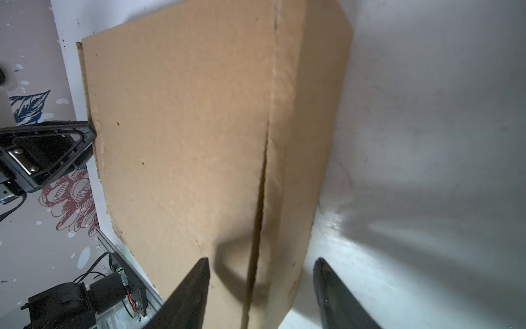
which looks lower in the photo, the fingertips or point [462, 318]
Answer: point [462, 318]
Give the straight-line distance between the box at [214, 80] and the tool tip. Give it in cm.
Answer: 8.6cm
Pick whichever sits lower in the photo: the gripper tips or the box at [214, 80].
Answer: the gripper tips
